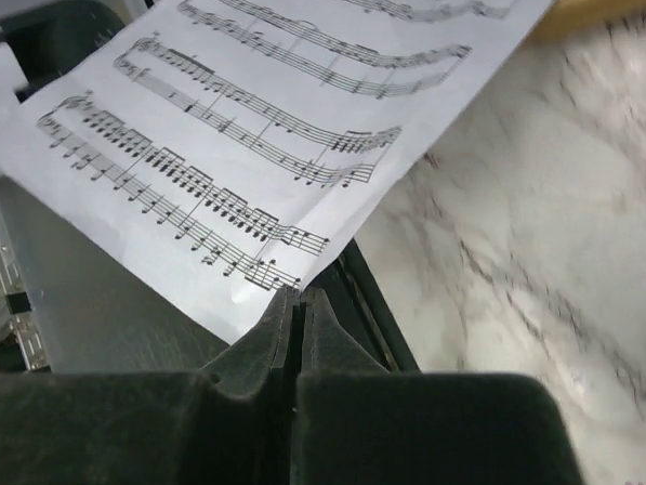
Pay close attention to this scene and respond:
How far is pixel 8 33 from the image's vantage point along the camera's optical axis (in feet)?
0.782

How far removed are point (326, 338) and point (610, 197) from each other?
19.6 cm

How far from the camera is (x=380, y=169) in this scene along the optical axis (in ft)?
0.563

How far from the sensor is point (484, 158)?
9.84 inches

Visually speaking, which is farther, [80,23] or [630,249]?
[80,23]

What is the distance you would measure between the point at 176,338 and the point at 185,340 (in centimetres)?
1.4

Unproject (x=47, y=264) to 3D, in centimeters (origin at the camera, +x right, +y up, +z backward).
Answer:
(-37.8, -3.0, -57.5)

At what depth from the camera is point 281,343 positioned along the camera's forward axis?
9.3 cm

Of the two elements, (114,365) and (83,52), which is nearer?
(83,52)

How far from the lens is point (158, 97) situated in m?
0.249

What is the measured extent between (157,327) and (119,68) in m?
0.283

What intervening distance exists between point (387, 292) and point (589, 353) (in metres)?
0.122

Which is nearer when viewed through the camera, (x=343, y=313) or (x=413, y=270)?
(x=413, y=270)

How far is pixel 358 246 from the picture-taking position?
0.997ft

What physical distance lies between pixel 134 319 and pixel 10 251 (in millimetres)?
321

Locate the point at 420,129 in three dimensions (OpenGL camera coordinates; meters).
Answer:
(0.038, 0.044, -0.165)

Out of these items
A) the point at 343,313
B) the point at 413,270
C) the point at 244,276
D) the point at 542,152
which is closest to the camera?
the point at 244,276

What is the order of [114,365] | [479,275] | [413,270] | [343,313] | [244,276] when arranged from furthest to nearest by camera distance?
[114,365] > [343,313] > [413,270] > [479,275] > [244,276]

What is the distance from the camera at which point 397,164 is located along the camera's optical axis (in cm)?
16.6

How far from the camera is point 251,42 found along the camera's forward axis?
225mm

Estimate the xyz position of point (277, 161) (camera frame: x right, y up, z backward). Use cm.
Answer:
(-2.2, 3.9, -20.4)

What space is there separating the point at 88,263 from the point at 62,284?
81mm

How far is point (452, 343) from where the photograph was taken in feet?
0.893
